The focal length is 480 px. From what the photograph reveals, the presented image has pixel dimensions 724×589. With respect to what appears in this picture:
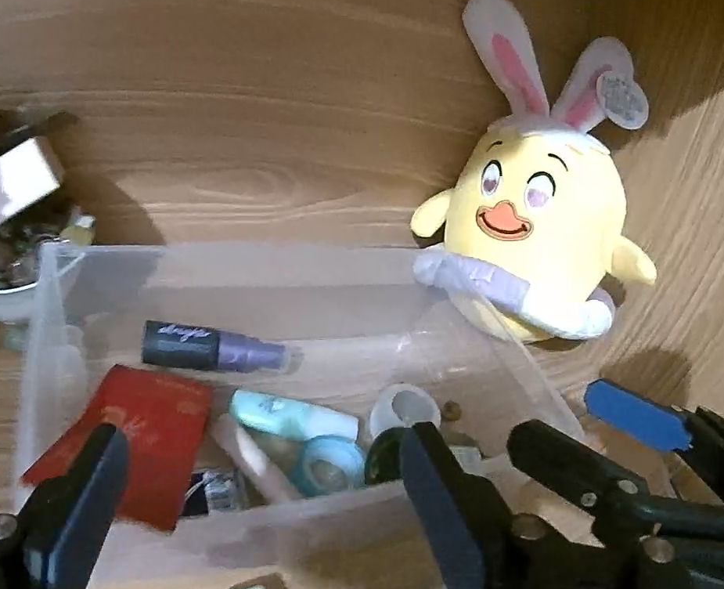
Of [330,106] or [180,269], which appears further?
[330,106]

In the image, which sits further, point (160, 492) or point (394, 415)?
point (394, 415)

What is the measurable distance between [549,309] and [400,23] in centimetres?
23.4

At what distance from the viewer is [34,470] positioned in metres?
0.124

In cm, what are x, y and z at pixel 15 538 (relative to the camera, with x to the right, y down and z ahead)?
(-5.7, 4.2, 5.8)

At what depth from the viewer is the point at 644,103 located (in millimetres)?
341

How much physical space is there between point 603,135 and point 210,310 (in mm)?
372

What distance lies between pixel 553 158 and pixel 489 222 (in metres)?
0.070

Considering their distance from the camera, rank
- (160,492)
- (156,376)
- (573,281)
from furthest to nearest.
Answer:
(573,281)
(156,376)
(160,492)

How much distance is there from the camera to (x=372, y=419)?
0.876 feet

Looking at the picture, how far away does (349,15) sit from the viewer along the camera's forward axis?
12.01 inches

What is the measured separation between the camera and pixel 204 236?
369 millimetres

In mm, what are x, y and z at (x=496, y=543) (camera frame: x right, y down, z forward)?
(25, 42, 73)

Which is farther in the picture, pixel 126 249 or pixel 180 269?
pixel 180 269

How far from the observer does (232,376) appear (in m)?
0.279

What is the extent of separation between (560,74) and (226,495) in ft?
1.483

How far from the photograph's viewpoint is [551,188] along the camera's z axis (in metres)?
0.325

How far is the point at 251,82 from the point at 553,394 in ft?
0.913

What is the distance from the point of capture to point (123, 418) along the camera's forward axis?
0.186 m

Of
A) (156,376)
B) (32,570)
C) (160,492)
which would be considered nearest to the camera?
(32,570)

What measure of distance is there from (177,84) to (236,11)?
0.065m

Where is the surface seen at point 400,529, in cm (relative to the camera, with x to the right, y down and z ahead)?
(2.4, 12.1, 23.0)

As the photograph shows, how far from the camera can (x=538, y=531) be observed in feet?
0.247
